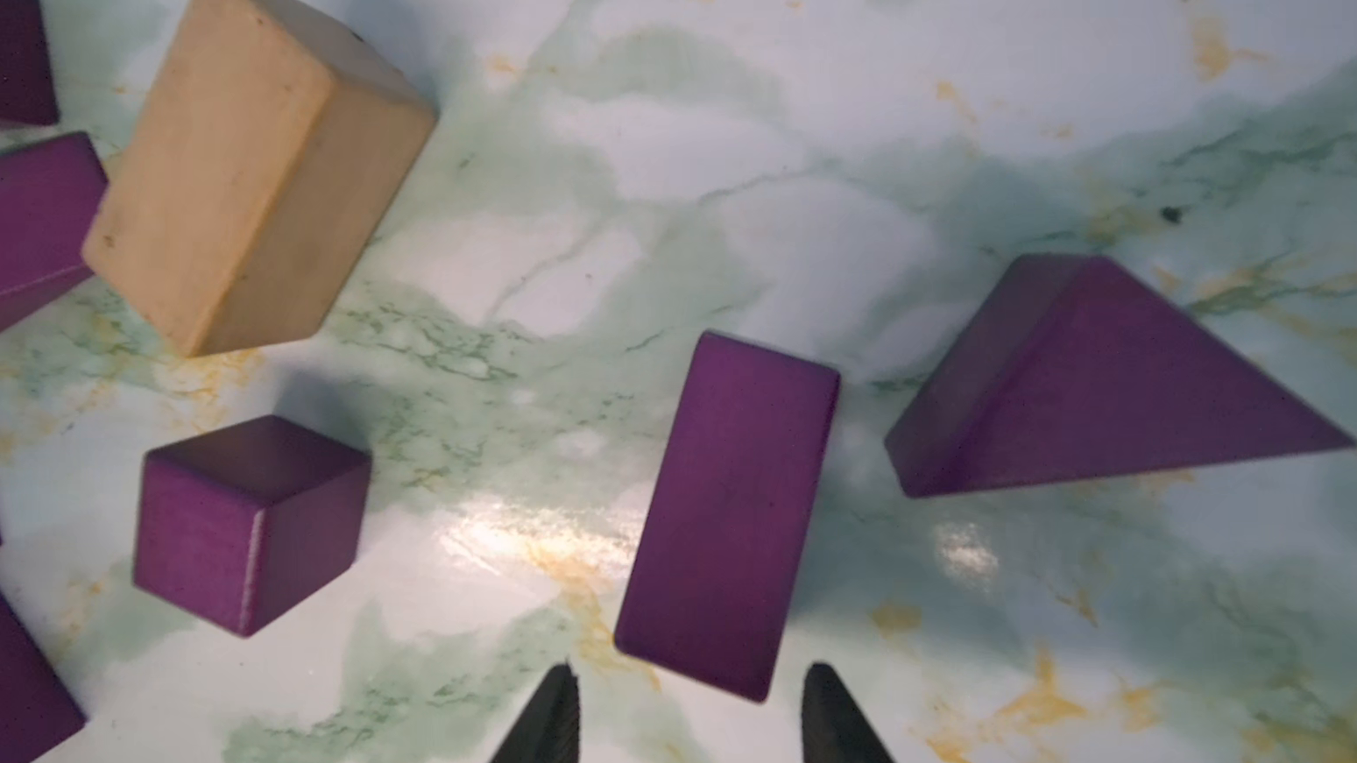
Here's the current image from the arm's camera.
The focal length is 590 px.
Let's figure out how wide the purple brick @ (729, 513) is. Roughly is fine. -> roughly 30 mm
Let me know the depth of the purple wedge @ (1074, 385). Roughly is fine. -> roughly 84 mm
Depth of the purple brick @ (729, 513) from the viewer? Roughly is fine. -> roughly 112 mm
